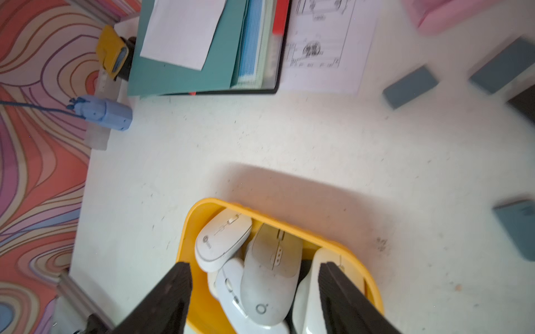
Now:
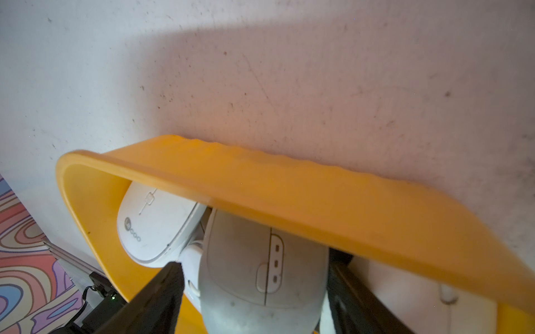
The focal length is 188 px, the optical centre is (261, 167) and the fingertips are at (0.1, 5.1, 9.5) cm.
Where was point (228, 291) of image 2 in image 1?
[258, 261]
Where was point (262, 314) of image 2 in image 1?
[270, 274]
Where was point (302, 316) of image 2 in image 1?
[286, 282]
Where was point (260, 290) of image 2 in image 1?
[271, 262]
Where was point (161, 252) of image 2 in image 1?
[218, 256]
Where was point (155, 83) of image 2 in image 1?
[236, 180]
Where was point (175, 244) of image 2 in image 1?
[226, 254]
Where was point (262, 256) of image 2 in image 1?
[274, 250]
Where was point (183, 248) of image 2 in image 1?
[228, 260]
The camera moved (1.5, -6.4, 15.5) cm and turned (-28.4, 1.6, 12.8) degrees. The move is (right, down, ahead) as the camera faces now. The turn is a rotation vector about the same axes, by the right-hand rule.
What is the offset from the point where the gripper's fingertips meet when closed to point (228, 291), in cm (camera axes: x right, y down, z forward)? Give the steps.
Match in image 1: (258, 261)
Lens distortion: small
With the camera's turn undone = (258, 261) rotated by (28.4, -1.6, -12.8) degrees = (262, 161)
Shift in y = 161 - 291 = -130 px
Pixels from centre = 161 - 167 = -6 px
Depth = (focal length * move down - pixels from centre * move ahead) / shift = (188 * (-6.4) - (-6) * 15.5) / (-130) = (-1203.2 - (-93)) / (-130) = -1110.2 / (-130) = 8.5 cm
Right of the camera ~ -1.5 cm
Down from the camera ~ 5.3 cm
Offset = (right, down, depth) - fingertips = (-1.5, 5.3, 8.5) - (0.1, 5.1, 9.5) = (-1.6, 0.2, -1.0) cm
Between the fingers? yes
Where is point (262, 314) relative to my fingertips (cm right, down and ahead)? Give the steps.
Match in image 1: (270, 274)
Lens distortion: small
With the camera's turn undone = (270, 274) rotated by (28.4, -1.6, -12.8) degrees = (275, 168)
Shift in y = 168 - 314 = -146 px
Pixels from centre = 168 - 167 = 1 px
Depth = (focal length * move down - pixels from centre * move ahead) / shift = (188 * (-6.4) - 1 * 15.5) / (-146) = (-1203.2 - 15.5) / (-146) = -1218.7 / (-146) = 8.3 cm
Right of the camera ~ 0.0 cm
Down from the camera ~ 6.2 cm
Offset = (right, down, depth) - fingertips = (0.0, 6.2, 8.3) - (0.1, 5.1, 9.5) = (-0.1, 1.1, -1.2) cm
Between the fingers? yes
